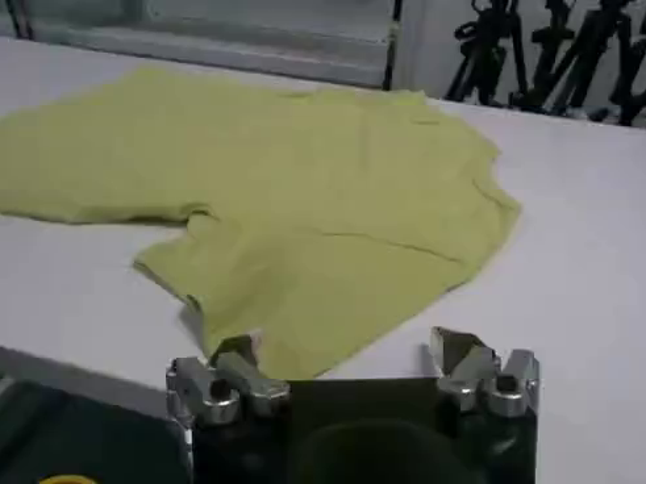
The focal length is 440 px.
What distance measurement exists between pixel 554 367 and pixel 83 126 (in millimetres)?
460

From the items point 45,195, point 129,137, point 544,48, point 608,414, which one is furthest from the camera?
point 544,48

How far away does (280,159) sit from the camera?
419mm

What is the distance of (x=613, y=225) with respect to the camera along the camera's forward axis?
1.229 feet

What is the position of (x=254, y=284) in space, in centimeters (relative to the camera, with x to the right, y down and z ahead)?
(-4.1, 2.6, 26.2)

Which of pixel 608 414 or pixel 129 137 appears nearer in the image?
pixel 608 414

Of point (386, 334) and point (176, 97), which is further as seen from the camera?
point (176, 97)

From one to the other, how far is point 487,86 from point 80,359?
108.8 centimetres

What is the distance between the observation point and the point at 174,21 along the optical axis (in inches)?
52.05

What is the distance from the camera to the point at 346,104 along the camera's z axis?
0.586 meters

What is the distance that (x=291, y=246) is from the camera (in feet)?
0.970

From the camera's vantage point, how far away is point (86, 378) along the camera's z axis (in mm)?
212

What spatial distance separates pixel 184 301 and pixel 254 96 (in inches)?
15.72

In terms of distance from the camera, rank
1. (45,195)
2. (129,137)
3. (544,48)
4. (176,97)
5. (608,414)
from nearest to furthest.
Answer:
1. (608,414)
2. (45,195)
3. (129,137)
4. (176,97)
5. (544,48)

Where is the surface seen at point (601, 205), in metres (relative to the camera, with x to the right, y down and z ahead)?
(0.268, -0.035, 0.406)

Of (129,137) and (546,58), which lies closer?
(129,137)

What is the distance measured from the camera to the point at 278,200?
0.353 m

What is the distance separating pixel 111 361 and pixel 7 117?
357 millimetres

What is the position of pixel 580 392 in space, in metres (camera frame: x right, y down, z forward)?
(0.132, 0.077, 0.215)

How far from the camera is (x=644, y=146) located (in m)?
0.570

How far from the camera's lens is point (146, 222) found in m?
0.312

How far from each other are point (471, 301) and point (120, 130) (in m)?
0.373

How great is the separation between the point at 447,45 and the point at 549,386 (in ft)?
4.706
